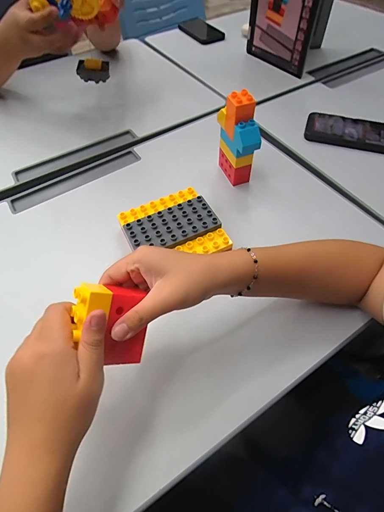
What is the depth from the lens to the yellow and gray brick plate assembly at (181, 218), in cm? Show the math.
Edge pixels: (118, 220), (219, 220)
True size parallel to the image plane ≈ 14.9 cm
Size in pixels = 219 - 118 = 101 px
Focal length ≈ 300 px
Distance from the camera = focal length · true size / size in pixels = 300 · 14.9 / 101 = 44.3 cm
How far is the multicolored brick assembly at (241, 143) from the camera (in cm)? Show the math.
Edge pixels: (237, 91), (240, 185)
True size parallel to the image plane ≈ 15.3 cm
Size in pixels = √((240 - 237)² + (185 - 91)²) = 94 px
Distance from the camera = focal length · true size / size in pixels = 300 · 15.3 / 94 = 48.8 cm
